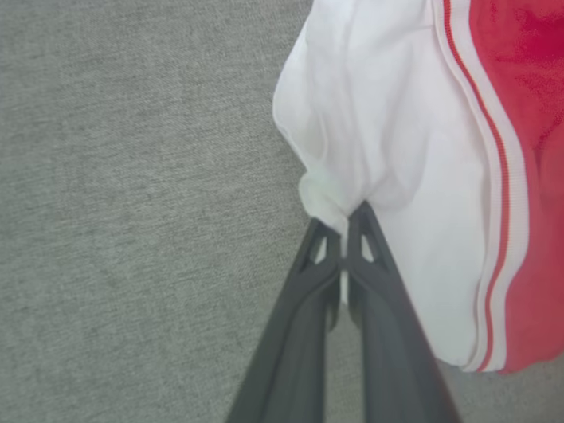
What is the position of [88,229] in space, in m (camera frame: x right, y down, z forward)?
(-0.071, 0.006, 0.164)

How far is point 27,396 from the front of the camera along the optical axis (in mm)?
159

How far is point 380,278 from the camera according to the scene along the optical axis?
0.076m

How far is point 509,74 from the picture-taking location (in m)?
0.152

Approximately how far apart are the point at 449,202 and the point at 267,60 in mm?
98

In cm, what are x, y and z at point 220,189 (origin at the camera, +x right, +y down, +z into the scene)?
(-2.4, -0.9, 16.3)

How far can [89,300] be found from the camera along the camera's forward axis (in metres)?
0.161

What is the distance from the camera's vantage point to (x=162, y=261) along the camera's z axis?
0.529 ft

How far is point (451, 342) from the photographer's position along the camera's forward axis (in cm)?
15.1

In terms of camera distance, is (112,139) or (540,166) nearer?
(540,166)

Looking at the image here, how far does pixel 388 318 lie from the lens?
0.222 ft

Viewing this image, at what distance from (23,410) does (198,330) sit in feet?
0.216

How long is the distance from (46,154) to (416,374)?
6.38 inches

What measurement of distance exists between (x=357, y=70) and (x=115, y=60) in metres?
0.100

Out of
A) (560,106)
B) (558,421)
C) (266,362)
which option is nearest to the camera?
(266,362)

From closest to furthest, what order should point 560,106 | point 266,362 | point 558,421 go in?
point 266,362, point 560,106, point 558,421

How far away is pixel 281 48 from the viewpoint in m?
0.168

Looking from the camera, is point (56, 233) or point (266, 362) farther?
point (56, 233)

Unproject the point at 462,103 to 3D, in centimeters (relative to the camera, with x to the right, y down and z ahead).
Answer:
(7.5, -4.6, 15.2)

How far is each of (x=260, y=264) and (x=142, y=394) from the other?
0.063 meters

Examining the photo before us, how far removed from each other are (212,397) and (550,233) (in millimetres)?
149

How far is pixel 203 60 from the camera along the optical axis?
0.169m
